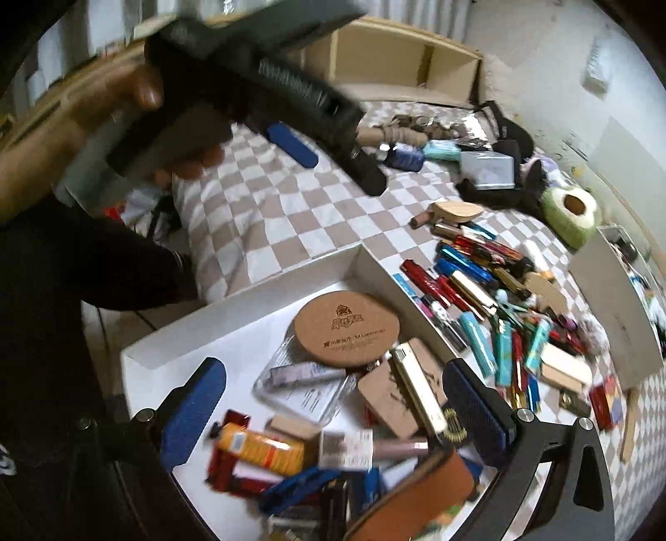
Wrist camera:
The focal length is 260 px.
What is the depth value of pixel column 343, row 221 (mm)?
344 mm
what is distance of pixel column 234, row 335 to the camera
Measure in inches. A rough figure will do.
10 in
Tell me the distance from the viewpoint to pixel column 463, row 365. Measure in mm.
96 mm
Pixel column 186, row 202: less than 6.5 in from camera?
no
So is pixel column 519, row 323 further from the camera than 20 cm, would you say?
yes
